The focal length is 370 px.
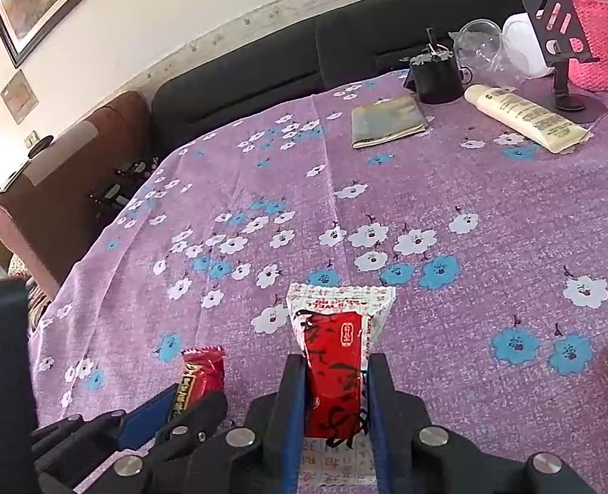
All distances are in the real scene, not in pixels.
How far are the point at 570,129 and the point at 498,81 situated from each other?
15.9 cm

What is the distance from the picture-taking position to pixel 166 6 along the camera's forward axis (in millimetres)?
1415

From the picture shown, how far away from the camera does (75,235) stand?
48.19 inches

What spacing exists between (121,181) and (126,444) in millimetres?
1418

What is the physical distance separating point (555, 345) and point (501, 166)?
0.164 metres

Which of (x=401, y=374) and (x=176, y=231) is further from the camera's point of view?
(x=176, y=231)

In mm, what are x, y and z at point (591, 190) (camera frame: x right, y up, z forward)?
(196, 42, 198)

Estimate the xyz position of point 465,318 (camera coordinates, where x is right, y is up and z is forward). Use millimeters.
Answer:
(83, -37, 177)

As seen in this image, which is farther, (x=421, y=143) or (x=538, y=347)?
(x=421, y=143)

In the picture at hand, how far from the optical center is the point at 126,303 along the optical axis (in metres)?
0.331

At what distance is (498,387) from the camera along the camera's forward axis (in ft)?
0.464

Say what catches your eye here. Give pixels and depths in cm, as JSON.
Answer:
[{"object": "folded cloth", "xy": [387, 121], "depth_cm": 39.2}, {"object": "dark sofa", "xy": [338, 39], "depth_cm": 122.9}, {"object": "pink flask", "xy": [591, 34], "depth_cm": 24.7}, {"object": "black cup", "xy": [434, 77], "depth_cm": 38.3}, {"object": "phone stand", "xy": [562, 39], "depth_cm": 25.1}, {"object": "cream tube", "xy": [526, 118], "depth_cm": 27.1}]

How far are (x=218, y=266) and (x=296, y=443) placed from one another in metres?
0.238

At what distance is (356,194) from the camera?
30.4 cm

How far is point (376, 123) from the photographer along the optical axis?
1.310 feet

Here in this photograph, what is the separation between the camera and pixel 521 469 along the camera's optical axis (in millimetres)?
62

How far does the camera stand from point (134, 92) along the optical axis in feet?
5.481

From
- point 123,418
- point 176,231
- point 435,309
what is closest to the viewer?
point 123,418
